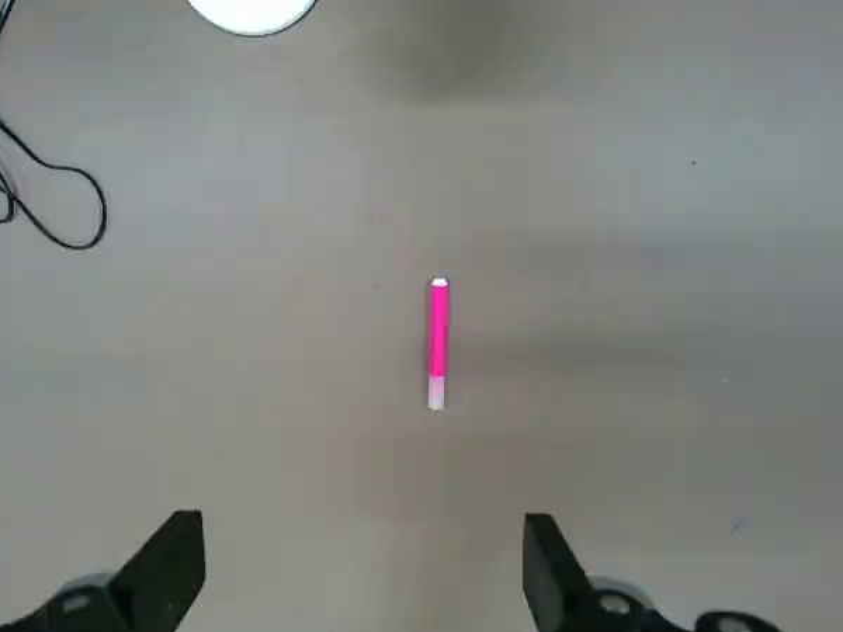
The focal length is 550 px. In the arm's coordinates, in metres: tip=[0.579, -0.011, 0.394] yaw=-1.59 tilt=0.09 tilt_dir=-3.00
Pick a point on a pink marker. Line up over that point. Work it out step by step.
Pink marker: at (439, 330)
Spot straight below the gripper: (388, 311)
Gap right in the picture: about 0.049 m
Gap up in the picture: about -0.017 m
Picture right, in the arm's axes = (cos(yaw), sin(yaw)) = (cos(-1.59), sin(-1.59)) = (-0.019, -1.000)
Picture up, in the arm's axes = (-sin(yaw), cos(yaw)) = (1.000, -0.019)
Move = gap right * picture right + gap up * picture up = 0.049 * (-0.019, -1.000) + (-0.017) * (1.000, -0.019) = (-0.018, -0.049) m
New position = tip + move = (0.579, -0.011) + (-0.018, -0.049) = (0.561, -0.060) m
Length of the move = sqrt((-0.018)^2 + (-0.049)^2) = 0.052 m
Lined up before moving (within 0.02 m)? 0.052 >= 0.02, so no
